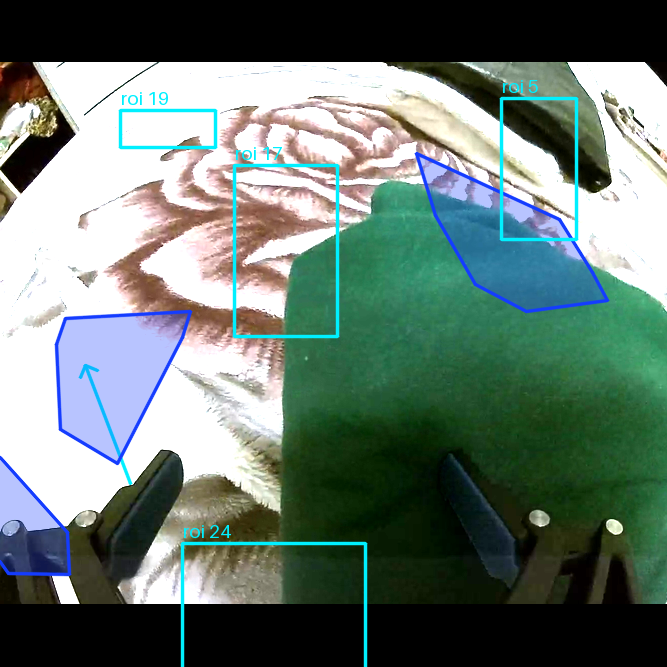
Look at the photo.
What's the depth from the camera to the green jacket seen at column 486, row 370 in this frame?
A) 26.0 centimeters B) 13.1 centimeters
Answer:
B)
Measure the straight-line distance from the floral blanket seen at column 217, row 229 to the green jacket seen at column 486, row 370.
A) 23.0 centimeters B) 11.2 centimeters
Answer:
A)
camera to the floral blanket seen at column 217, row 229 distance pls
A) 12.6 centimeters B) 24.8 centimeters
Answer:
B)
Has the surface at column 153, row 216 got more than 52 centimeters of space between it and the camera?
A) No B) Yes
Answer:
A)
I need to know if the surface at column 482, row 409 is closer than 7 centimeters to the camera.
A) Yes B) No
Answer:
B)
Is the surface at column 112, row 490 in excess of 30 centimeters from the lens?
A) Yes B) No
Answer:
B)
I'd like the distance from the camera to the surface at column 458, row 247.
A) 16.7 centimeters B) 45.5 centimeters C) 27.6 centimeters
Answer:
A)
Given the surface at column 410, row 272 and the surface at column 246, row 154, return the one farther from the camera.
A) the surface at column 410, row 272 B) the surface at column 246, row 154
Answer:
B)
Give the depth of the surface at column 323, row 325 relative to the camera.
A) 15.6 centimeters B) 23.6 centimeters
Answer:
A)
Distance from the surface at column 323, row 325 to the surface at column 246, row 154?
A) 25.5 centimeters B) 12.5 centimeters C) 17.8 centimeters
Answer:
A)
